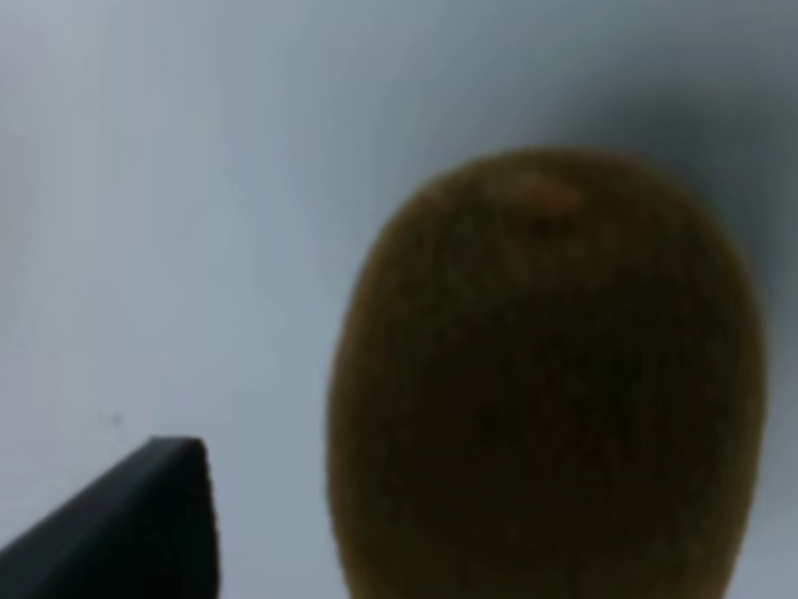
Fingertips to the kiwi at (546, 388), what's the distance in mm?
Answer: 13 millimetres
